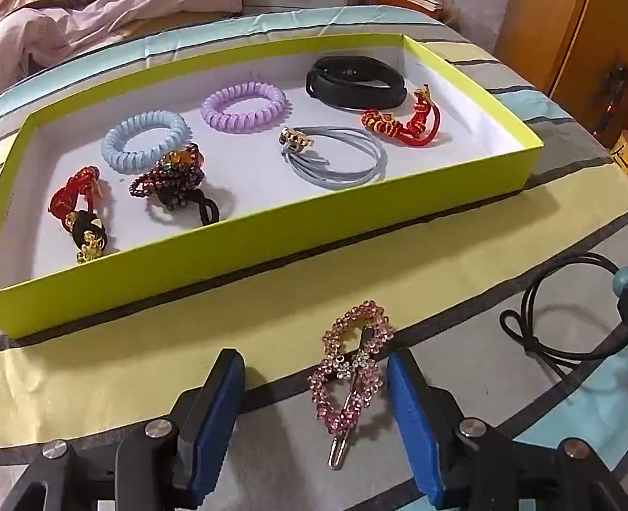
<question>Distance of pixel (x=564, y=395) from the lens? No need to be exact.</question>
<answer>116 mm</answer>
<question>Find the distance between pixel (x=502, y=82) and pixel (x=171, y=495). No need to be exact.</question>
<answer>356 mm</answer>
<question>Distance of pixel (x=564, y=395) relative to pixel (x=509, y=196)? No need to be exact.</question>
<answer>113 mm</answer>
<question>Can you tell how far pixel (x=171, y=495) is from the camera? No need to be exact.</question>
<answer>61 mm</answer>
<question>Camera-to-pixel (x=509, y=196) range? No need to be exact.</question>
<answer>183 mm</answer>
